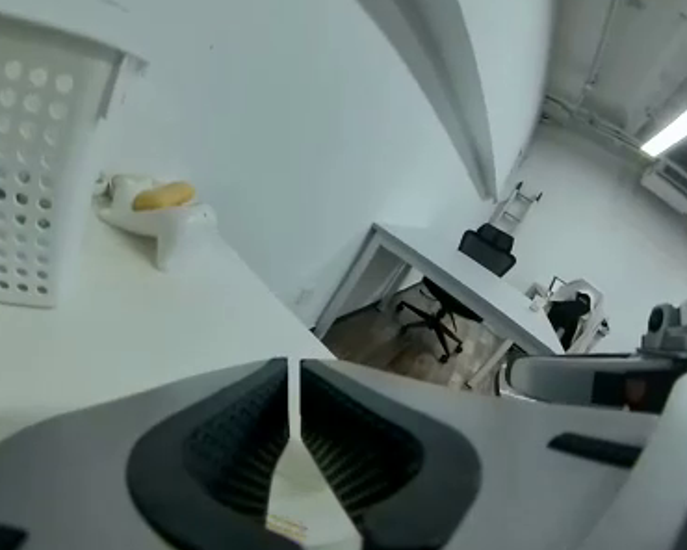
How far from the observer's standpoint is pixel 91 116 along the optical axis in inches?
4.04

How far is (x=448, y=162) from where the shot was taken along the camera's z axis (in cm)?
163.4

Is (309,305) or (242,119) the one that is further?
(309,305)

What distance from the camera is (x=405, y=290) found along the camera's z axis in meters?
2.878

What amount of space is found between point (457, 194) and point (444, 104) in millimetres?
1285

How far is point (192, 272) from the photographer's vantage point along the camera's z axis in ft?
1.041

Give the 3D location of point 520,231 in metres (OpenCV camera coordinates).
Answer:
(2.784, -0.586, 4.088)

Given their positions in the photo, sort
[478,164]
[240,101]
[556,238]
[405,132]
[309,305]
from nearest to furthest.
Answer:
[240,101] < [405,132] < [309,305] < [478,164] < [556,238]

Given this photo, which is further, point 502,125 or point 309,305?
point 502,125

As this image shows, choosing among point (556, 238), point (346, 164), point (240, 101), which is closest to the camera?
point (240, 101)

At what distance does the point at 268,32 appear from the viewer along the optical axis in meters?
0.387

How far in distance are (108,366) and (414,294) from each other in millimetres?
2915

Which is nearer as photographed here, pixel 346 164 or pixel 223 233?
pixel 223 233

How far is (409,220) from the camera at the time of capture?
66.33 inches

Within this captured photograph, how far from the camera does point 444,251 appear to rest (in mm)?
1627

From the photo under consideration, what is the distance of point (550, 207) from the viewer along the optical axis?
3830mm

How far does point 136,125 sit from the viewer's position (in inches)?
12.99

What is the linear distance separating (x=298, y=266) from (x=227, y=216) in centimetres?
42.7

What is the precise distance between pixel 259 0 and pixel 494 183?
3.018 meters

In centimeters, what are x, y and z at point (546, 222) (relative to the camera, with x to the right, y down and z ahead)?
(314.0, -68.6, 388.1)

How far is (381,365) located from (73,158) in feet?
5.815

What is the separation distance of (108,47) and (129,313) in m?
0.223

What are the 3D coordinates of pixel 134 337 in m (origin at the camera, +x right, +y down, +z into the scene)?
(-0.178, 0.062, 0.205)
